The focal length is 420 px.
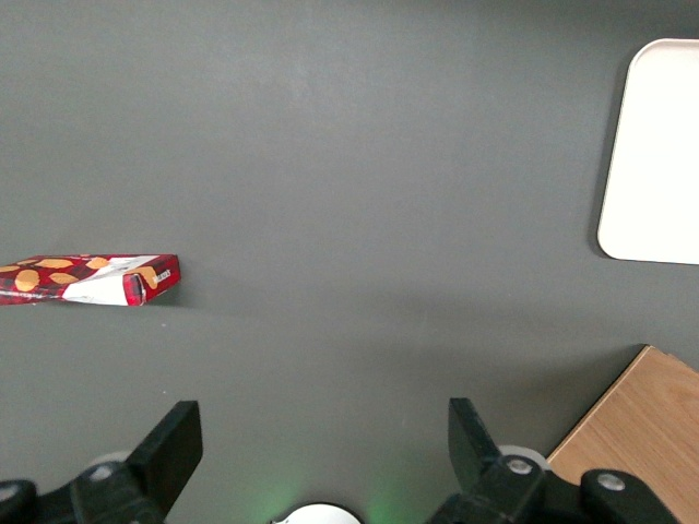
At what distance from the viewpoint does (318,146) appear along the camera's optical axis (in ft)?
1.830

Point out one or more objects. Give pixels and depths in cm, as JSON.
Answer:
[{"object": "dark-red carton", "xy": [94, 281], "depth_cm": 52.0}]

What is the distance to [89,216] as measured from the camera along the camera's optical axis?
60.2cm

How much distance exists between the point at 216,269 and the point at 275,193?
14.0 cm

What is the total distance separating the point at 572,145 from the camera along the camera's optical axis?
53.7cm

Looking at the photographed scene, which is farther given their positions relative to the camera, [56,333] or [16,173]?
[56,333]

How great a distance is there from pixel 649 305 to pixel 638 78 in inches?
11.64

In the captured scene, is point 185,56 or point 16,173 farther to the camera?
point 16,173

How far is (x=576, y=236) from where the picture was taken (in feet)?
1.847

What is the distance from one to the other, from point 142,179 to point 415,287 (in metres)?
0.408

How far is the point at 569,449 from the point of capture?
1.988ft

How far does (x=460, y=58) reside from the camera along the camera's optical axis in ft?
1.713

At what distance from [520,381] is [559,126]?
356 mm

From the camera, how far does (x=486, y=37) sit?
51.5cm

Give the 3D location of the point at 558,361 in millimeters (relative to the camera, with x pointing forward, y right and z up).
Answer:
(605, 296, -135)

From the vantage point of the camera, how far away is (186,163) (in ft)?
1.884

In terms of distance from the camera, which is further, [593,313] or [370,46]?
[593,313]

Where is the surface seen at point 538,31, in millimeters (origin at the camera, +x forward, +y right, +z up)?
(510, 226, 287)
